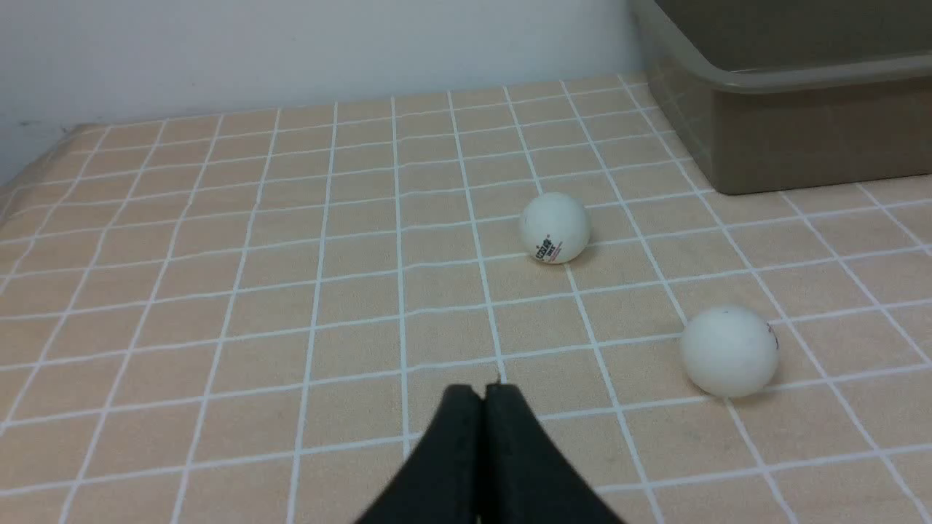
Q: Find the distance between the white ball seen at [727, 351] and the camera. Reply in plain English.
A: It's about 28 centimeters away.
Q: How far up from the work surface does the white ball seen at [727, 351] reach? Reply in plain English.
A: It's 4 centimeters tall.
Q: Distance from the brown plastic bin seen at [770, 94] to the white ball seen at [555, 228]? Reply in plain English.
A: About 13 centimeters.
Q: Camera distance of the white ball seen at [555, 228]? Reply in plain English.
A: 35 centimeters.
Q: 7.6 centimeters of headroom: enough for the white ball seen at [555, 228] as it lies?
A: yes
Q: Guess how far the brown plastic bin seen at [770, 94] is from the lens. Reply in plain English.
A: It's 35 centimeters away.
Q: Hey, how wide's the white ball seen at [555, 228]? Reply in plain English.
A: Approximately 4 centimeters.
